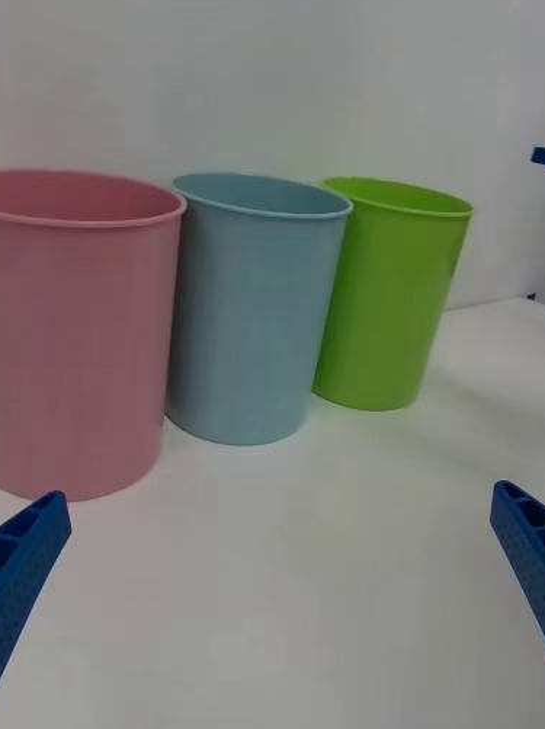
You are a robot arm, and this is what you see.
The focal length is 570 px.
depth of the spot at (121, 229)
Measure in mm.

Around 361mm.

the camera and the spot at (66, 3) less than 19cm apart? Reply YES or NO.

NO.

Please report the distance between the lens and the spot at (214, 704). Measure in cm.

Around 31.8cm.

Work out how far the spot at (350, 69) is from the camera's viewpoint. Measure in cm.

Around 61.8cm.

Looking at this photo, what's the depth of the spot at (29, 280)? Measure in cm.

Around 36.1cm.

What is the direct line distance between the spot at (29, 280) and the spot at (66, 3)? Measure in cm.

Around 24.3cm.

